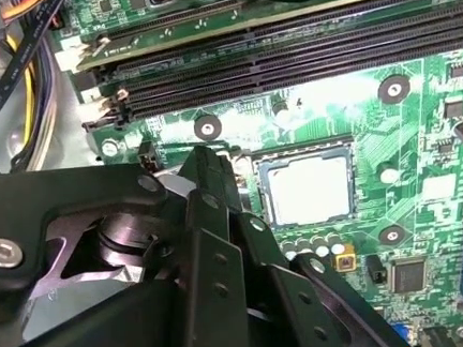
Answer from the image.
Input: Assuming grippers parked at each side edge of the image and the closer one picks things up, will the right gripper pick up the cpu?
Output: yes
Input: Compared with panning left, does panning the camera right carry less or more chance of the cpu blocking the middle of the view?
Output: more
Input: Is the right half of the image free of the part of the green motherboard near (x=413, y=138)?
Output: no
